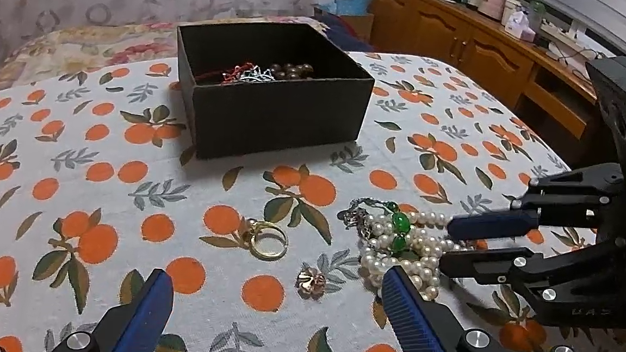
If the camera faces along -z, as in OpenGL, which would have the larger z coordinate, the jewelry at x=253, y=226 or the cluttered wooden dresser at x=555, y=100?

The jewelry

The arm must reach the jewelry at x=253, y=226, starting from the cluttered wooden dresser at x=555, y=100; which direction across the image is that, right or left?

Left

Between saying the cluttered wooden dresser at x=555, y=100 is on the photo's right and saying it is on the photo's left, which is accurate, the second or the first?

The first

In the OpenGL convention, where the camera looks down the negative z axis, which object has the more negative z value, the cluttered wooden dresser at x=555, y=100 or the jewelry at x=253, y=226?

The cluttered wooden dresser

